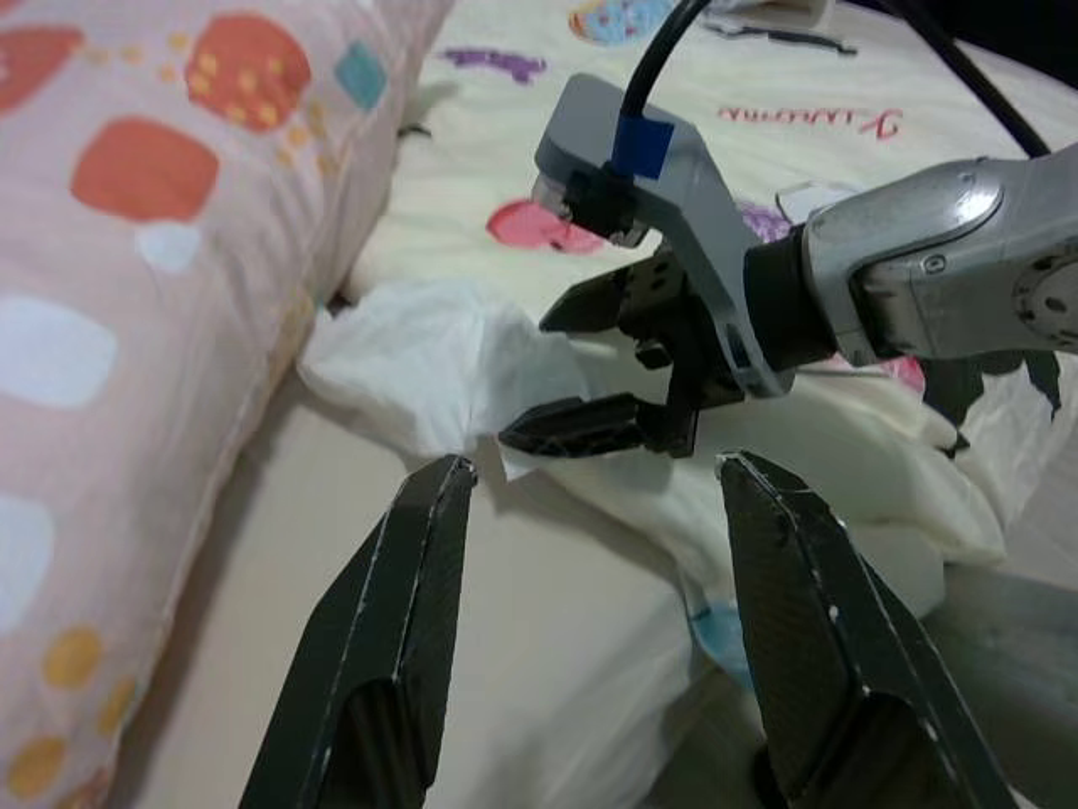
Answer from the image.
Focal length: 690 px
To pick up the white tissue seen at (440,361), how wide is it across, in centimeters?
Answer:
Around 10.2 cm, I'd say.
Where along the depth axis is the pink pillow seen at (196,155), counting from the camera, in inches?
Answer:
That's 11.4 in.
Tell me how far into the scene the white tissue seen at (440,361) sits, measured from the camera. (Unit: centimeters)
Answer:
That's 32.7 cm.
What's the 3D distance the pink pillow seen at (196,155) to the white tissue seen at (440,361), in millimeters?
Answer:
The distance is about 136 mm.
